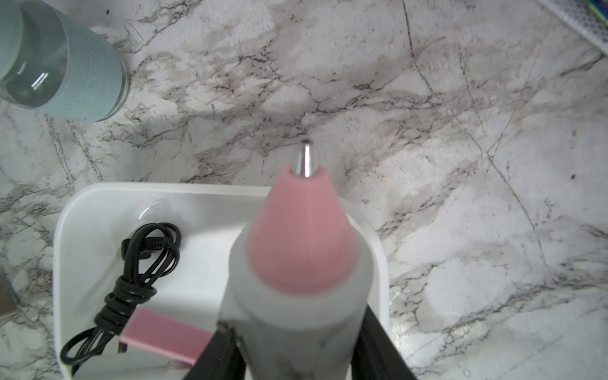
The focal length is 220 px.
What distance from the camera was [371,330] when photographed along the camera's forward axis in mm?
76

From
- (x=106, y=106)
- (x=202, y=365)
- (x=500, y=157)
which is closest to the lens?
(x=202, y=365)

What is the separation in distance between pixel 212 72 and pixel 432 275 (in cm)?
26.2

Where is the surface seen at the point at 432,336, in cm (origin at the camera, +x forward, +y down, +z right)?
(19.4, 11.4, 10.7)

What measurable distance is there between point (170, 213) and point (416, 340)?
252mm

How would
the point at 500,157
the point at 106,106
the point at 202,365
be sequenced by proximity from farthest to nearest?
the point at 106,106 → the point at 500,157 → the point at 202,365

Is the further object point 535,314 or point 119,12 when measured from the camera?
point 119,12

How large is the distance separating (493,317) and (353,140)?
0.576 feet

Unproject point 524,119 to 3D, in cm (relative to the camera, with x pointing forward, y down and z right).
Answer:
(18.0, -5.1, 17.3)

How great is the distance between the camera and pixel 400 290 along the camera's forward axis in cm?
19.6

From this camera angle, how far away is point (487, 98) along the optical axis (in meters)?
0.18

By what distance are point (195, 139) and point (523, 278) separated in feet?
0.99

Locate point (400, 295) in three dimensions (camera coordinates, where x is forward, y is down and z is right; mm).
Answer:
(196, 84, 83)

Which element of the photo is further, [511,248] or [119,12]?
[119,12]

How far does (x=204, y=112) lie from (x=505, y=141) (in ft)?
0.86

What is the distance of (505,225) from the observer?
0.603ft

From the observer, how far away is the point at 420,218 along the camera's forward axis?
0.630 feet

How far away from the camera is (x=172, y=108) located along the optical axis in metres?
0.22

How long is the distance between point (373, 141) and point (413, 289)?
0.12 metres

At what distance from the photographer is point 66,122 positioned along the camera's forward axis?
0.24m

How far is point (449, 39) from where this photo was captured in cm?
18.5

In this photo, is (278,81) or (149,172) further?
(149,172)

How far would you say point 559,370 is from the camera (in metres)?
0.18
